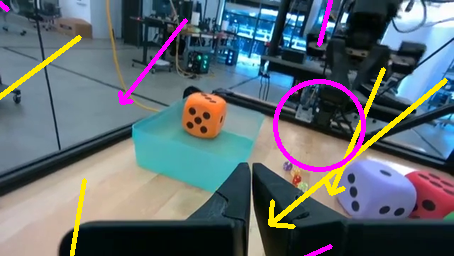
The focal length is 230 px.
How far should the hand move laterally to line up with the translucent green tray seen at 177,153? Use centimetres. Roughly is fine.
9 cm left

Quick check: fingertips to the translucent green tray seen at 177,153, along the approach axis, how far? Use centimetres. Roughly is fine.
21 cm

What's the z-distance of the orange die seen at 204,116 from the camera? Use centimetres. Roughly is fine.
48 cm

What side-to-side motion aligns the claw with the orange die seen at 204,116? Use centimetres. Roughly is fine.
6 cm left

